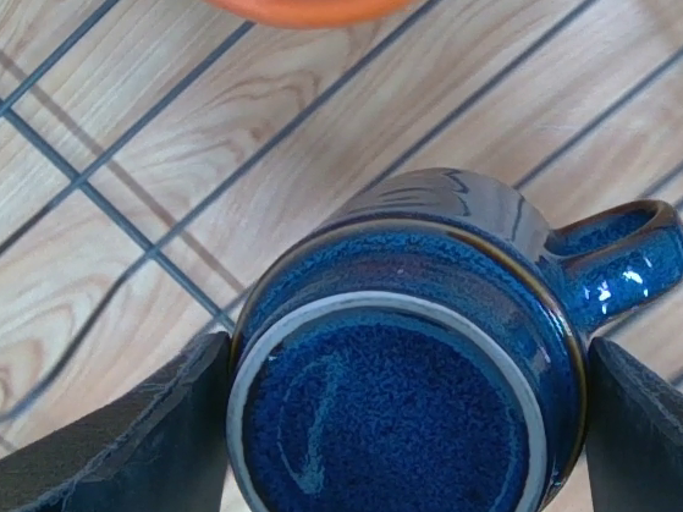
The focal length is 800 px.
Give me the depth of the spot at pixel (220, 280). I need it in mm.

I'd estimate 287 mm.

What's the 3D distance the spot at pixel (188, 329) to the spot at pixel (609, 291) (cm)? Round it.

It's about 18 cm.

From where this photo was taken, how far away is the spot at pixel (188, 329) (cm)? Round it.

Roughly 29 cm from the viewpoint.

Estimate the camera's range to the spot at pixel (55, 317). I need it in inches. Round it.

Looks like 12 in.

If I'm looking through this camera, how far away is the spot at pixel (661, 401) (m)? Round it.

The camera is 0.11 m from the spot at pixel (661, 401).

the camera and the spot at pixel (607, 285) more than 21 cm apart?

No.

